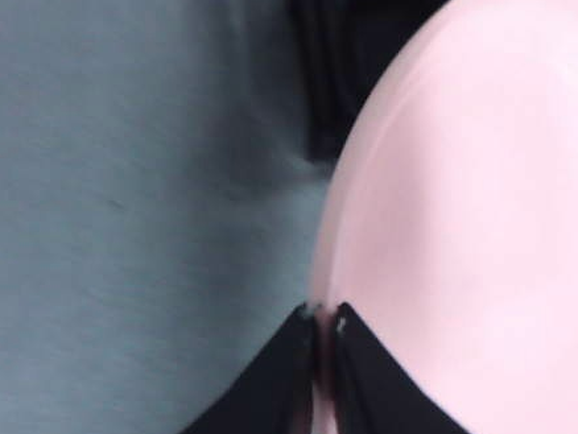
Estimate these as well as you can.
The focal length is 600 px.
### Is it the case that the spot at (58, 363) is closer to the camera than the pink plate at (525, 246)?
No

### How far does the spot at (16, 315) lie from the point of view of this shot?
Approximately 38.5 cm.

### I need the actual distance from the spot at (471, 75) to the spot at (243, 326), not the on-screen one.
Roughly 26.0 cm in a straight line.

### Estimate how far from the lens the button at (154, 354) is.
There isn't a button in this view.

